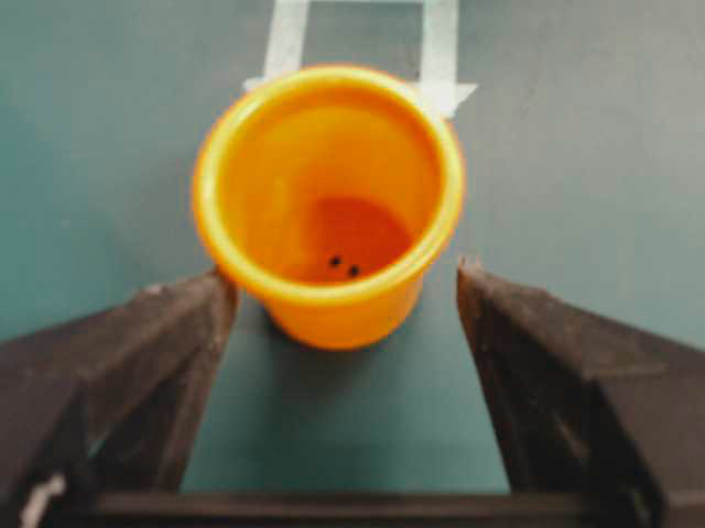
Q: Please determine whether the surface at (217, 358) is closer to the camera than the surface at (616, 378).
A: No.
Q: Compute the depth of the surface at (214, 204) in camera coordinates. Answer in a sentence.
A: The surface at (214, 204) is at a depth of 14.5 cm.
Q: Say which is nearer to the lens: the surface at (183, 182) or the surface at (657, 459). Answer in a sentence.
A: Between the surface at (183, 182) and the surface at (657, 459), the one that comes first in depth is the surface at (657, 459).
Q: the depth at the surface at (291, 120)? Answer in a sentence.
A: The camera depth at the surface at (291, 120) is 16.5 cm.
